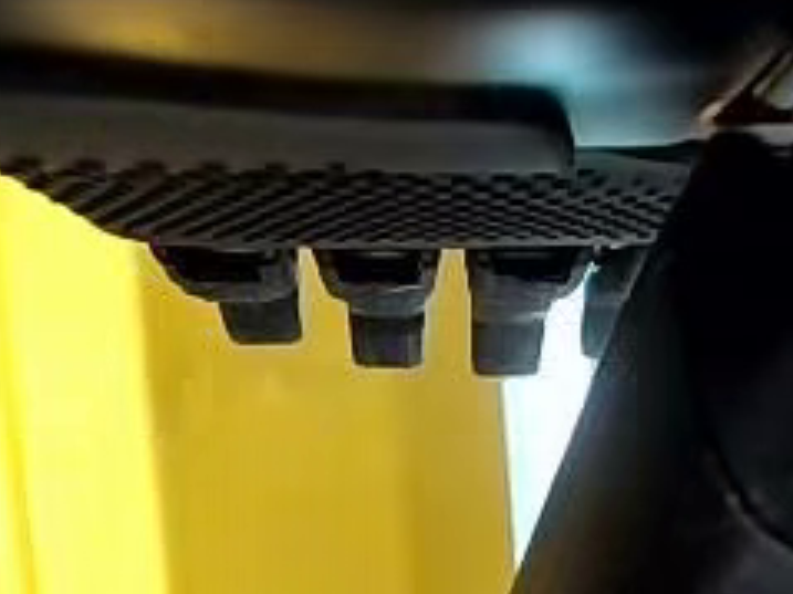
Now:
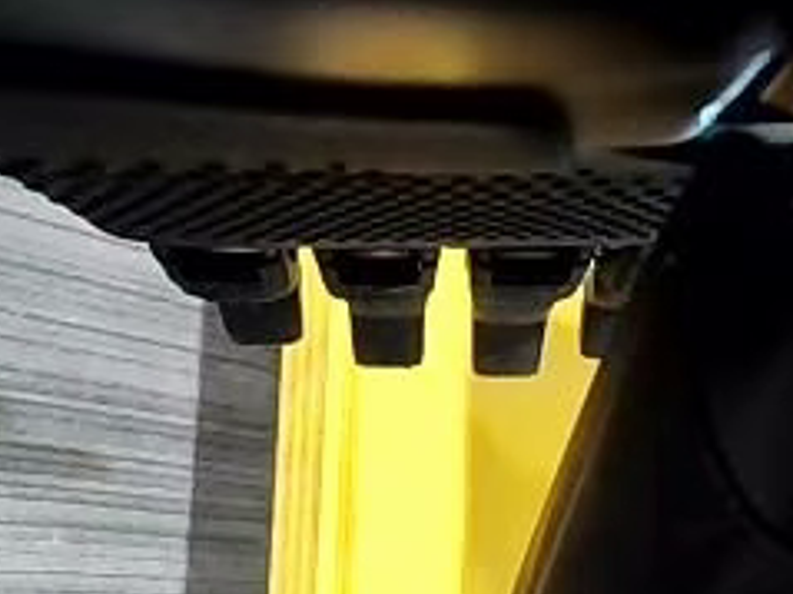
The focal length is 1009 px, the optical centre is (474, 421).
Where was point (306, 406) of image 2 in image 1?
out of view
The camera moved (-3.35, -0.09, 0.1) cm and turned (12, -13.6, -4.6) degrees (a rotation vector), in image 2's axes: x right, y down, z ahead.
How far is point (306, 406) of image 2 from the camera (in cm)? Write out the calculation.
In image 1: out of view, so can't triangulate
Estimated depth: about 53.7 cm
